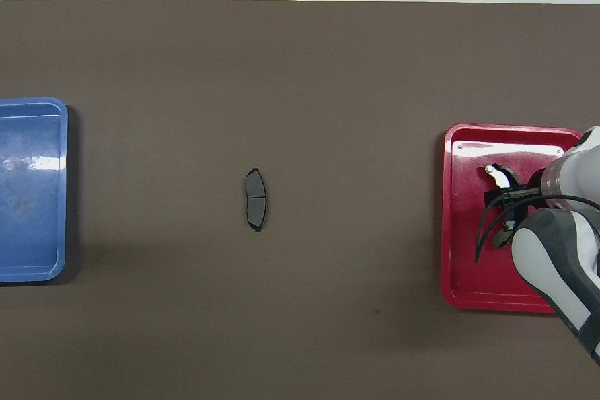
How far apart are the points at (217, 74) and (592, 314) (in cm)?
70.6
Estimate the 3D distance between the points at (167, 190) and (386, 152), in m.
0.42
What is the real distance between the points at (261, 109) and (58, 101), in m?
0.38
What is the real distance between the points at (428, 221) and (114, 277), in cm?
58.6
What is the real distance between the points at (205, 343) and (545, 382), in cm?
61.0
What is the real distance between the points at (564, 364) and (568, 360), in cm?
1.0
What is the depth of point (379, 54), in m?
0.89
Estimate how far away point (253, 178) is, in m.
0.86
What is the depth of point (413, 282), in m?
0.84
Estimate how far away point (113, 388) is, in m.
0.81
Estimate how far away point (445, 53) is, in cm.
88.6
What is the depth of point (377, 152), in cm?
87.1
